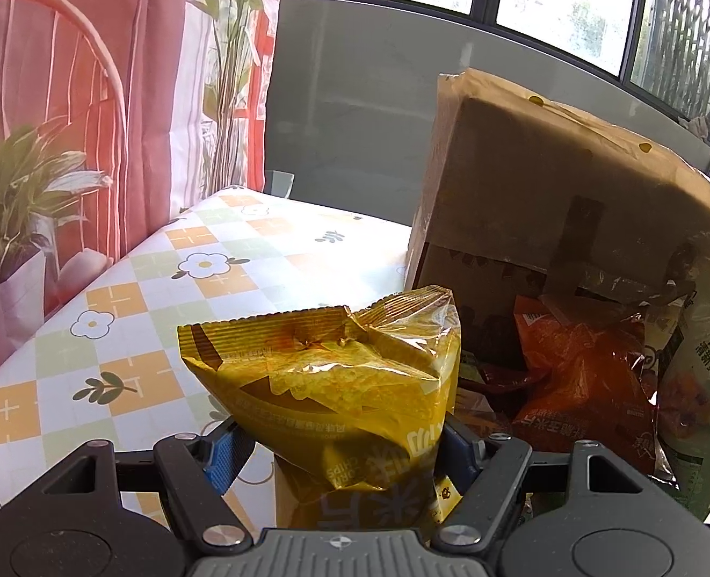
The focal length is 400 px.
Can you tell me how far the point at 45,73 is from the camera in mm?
227

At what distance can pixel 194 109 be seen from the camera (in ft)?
1.74

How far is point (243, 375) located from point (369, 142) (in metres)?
1.51

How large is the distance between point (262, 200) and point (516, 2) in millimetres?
1537

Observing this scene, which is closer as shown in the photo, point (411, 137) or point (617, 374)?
point (617, 374)

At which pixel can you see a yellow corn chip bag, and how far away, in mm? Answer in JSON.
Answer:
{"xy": [328, 383], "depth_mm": 119}

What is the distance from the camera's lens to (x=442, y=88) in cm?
30.1

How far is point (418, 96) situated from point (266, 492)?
4.941 feet

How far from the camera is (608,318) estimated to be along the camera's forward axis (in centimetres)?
26.9

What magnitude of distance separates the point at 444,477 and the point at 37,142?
38.0 cm

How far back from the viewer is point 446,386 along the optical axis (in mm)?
132

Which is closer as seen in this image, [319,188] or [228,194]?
[228,194]

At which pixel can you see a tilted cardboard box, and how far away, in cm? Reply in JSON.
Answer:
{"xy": [565, 184], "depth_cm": 25.5}

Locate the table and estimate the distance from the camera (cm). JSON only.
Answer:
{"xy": [135, 334], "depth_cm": 29.6}

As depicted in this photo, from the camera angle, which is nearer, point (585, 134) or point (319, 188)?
point (585, 134)

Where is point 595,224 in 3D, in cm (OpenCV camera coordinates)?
(18.2, -5.2, 26.4)

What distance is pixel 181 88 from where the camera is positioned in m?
0.47

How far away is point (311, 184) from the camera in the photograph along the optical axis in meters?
1.60

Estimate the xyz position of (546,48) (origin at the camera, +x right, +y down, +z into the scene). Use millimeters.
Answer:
(813, -1036, 1348)

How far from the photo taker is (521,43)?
127.7cm
